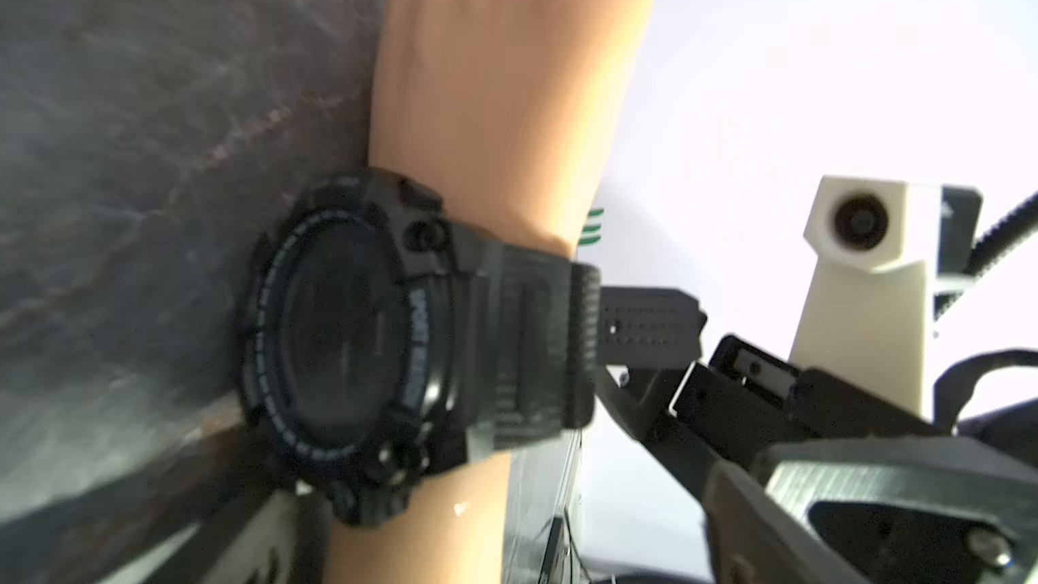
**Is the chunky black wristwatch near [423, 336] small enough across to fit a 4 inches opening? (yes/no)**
yes

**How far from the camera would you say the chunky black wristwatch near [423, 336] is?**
6.8 centimeters, roughly.

